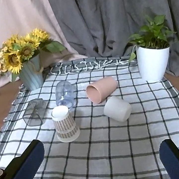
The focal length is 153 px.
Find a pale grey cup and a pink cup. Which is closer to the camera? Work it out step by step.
Pale grey cup: at (117, 112), depth ≈ 43.7 cm
Pink cup: at (101, 89), depth ≈ 51.6 cm
Comparison: 43.7 < 51.6
Closer to the camera: pale grey cup
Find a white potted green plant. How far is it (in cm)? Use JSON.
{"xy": [152, 57], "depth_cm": 53.3}
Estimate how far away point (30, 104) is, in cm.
50.2
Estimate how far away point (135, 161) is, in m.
0.35
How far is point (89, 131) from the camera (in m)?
0.45
